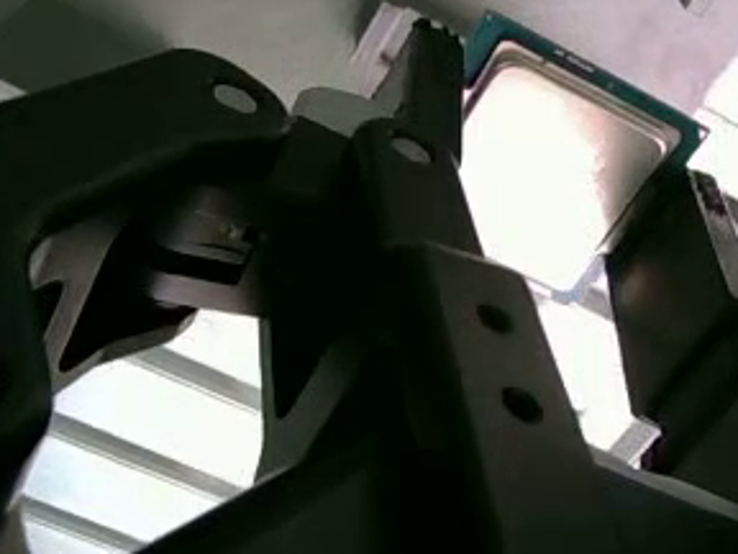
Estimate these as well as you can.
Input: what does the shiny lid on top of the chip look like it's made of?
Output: Silvery metal
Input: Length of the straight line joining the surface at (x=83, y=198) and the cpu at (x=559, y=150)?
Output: 7.8 centimeters
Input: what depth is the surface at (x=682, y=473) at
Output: 11.4 centimeters
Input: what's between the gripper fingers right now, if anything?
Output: A CPU with a green edge
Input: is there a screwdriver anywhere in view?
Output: No, there's no screwdriver in view.
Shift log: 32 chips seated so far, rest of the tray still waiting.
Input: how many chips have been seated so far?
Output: 32 chips
